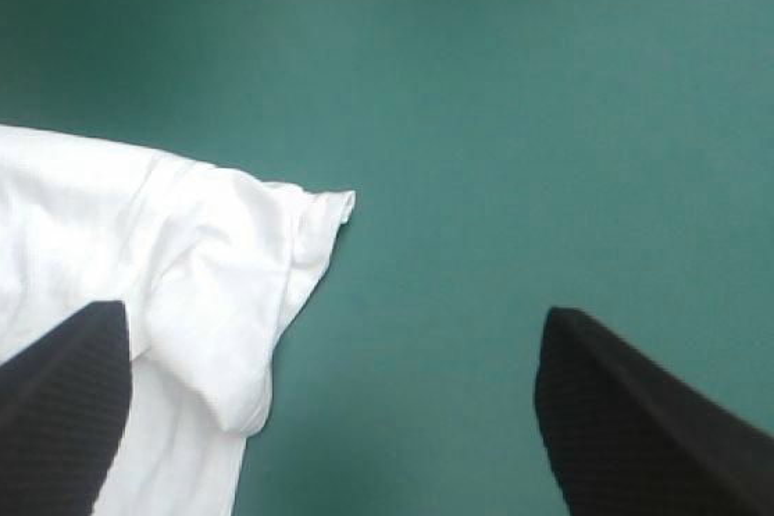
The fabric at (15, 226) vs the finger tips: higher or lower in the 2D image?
higher

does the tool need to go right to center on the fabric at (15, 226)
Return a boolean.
false

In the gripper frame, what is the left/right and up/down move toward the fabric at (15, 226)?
7 inches left, 4 inches down

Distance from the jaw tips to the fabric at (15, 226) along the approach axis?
10 inches

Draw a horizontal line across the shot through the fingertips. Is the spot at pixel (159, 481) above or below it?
below

